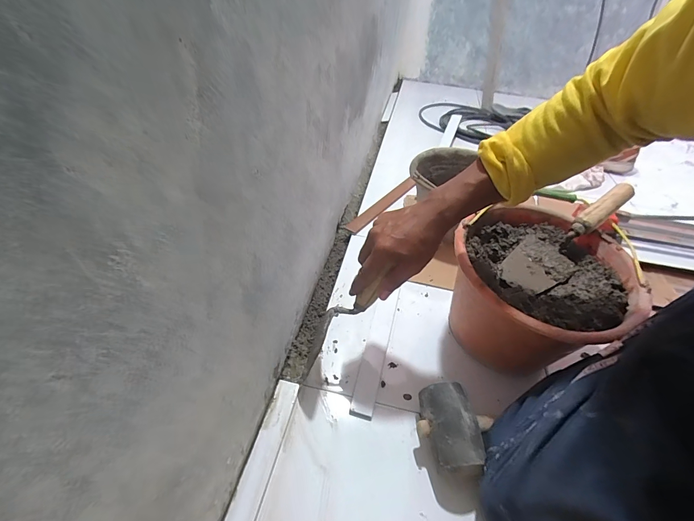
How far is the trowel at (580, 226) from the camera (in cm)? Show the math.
Edge pixels: (500, 275), (634, 193)
Actual size: about 26.1 cm
Size in the image = sqrt((634 - 500)^2 + (275 - 193)^2) = 157 px
Focal length: about 330 px
Distance from the camera = focal length * actual size / size in the image = 330 * 26.1 / 157 = 54.9 cm
